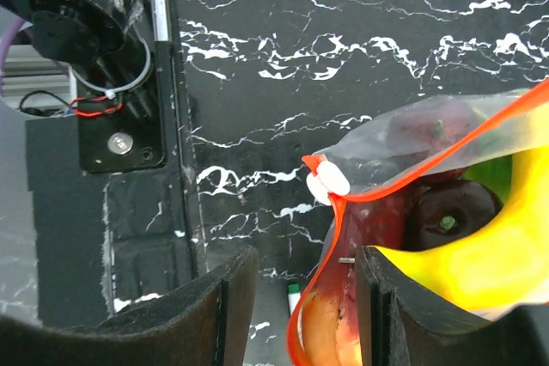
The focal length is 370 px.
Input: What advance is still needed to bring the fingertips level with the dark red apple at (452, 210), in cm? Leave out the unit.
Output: 3.8
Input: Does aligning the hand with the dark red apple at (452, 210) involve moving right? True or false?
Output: true
